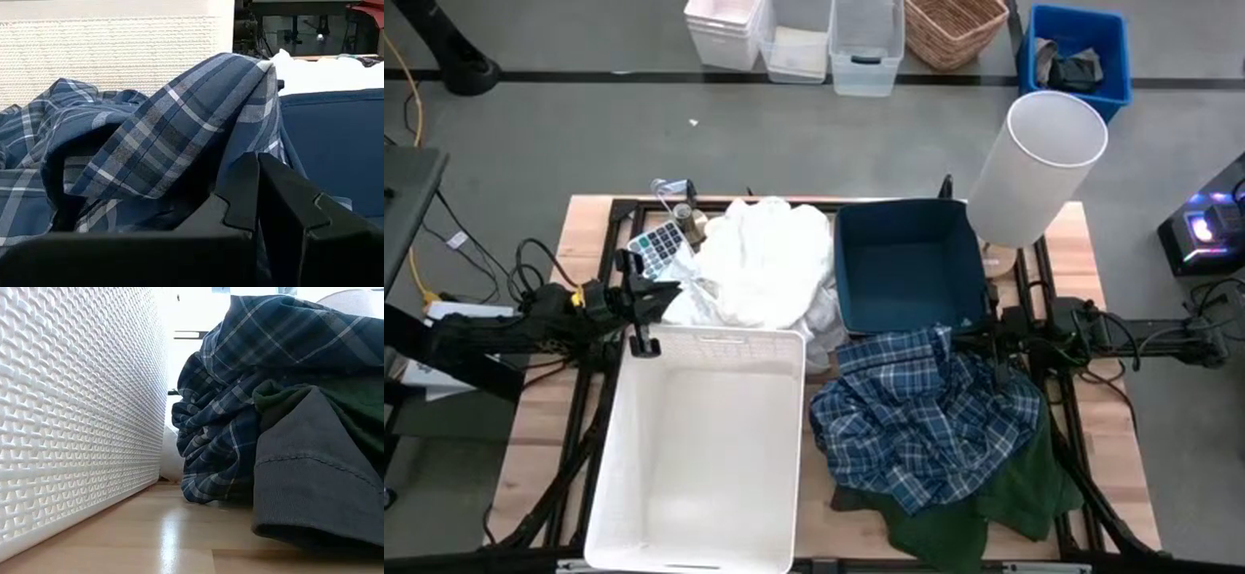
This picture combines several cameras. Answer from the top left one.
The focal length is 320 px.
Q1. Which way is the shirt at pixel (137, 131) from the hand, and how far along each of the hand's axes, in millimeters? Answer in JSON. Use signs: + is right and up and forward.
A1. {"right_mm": -43, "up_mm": 9, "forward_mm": 10}

